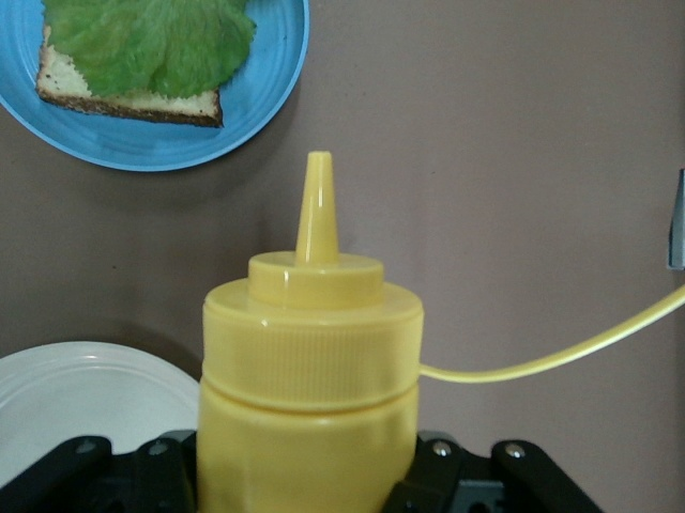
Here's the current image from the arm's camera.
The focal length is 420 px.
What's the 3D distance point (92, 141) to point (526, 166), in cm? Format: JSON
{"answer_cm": 30.0}

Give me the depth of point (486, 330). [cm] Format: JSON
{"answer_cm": 30.6}

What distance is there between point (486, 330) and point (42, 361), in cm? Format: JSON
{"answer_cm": 28.9}

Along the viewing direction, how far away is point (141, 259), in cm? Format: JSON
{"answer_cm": 26.9}

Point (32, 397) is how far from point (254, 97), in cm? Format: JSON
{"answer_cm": 23.1}

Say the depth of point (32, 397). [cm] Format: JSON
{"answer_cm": 24.9}

